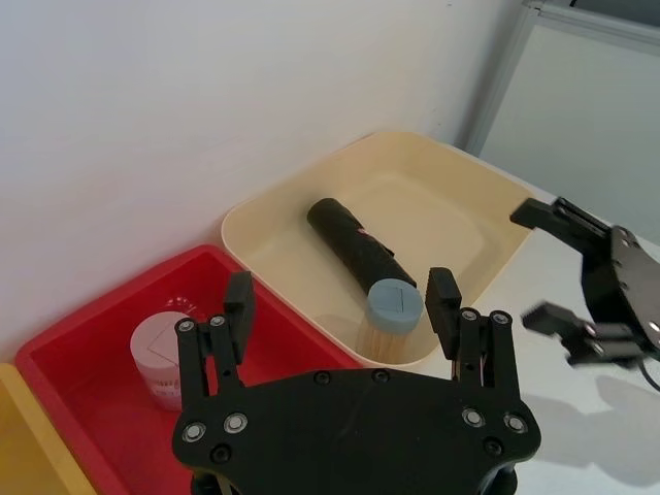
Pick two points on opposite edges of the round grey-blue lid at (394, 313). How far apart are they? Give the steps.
Real size ≈ 5.2 cm
Edges: (394, 279), (394, 333)
Apparent size = 333 - 279 = 54 px
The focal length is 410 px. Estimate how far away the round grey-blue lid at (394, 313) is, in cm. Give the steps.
Distance from the camera = focal length × real size / apparent size = 410 × 5.2 / 54 = 39.5 cm
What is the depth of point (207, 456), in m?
0.098
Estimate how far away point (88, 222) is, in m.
0.306
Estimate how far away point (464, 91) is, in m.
0.743
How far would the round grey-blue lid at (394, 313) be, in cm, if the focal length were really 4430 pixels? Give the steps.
Distance from the camera = focal length × real size / apparent size = 4430 × 5.2 / 54 = 426.6 cm
